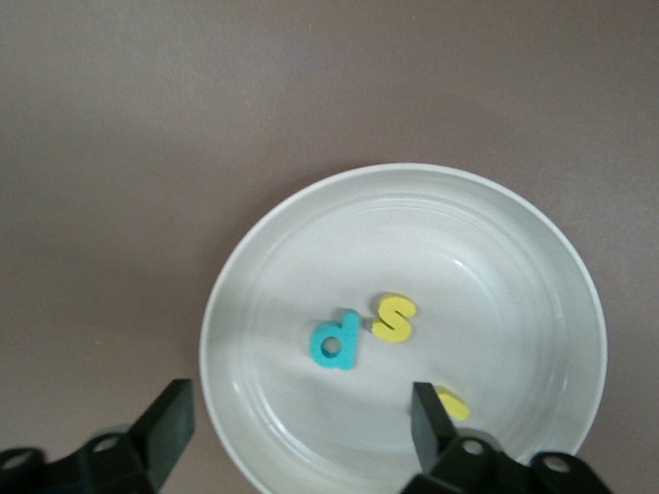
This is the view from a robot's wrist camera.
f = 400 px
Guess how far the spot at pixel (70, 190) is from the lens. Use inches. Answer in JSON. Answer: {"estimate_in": 8}
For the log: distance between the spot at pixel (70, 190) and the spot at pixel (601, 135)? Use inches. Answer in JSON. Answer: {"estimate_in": 11}
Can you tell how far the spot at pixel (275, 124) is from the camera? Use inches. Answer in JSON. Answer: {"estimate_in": 8}
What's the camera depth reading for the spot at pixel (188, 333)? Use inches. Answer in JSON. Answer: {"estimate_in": 9}
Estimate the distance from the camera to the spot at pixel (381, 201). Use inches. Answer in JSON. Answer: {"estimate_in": 8}
